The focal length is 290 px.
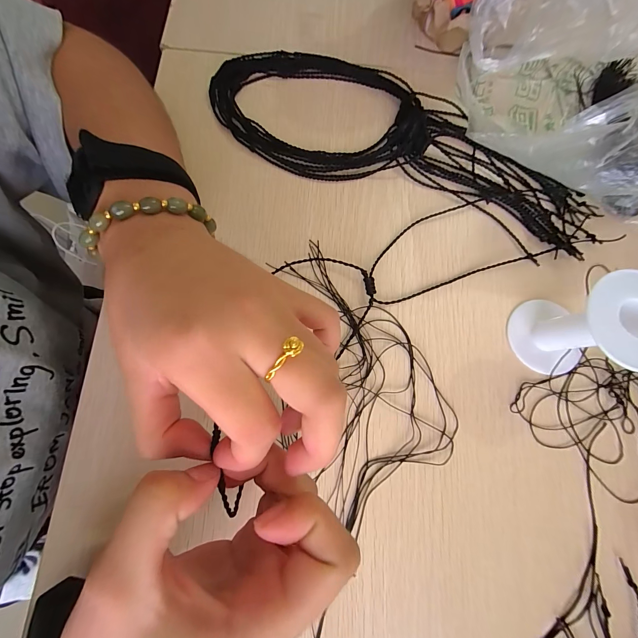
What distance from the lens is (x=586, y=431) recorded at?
21.9cm

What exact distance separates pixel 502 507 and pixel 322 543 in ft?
0.543

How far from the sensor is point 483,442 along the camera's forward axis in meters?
0.213

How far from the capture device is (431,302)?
23.4 cm

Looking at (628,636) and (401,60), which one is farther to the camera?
(401,60)

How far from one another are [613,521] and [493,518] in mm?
82

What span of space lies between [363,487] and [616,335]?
0.176m

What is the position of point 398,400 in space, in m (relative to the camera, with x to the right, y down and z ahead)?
(0.058, 0.059, 0.216)

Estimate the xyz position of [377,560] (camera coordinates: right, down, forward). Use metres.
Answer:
(0.038, 0.156, 0.194)

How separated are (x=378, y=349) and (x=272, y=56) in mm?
288

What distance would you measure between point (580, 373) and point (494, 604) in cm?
16.9

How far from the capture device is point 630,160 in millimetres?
177

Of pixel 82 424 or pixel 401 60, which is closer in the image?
pixel 82 424

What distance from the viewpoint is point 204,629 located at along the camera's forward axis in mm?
98

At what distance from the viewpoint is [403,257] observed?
24.1 centimetres

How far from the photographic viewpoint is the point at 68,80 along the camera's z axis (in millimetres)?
184

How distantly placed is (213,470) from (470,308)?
0.692 feet

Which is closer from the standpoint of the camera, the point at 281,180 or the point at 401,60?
the point at 281,180

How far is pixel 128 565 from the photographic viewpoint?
0.098m

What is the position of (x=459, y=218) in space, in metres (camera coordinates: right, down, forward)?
(0.120, -0.087, 0.253)

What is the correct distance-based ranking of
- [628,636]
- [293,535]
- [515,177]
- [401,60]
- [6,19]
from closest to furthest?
[293,535] → [6,19] → [628,636] → [515,177] → [401,60]

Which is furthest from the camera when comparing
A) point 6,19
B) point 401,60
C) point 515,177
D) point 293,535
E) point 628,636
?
point 401,60

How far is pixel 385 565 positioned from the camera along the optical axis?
0.194 meters
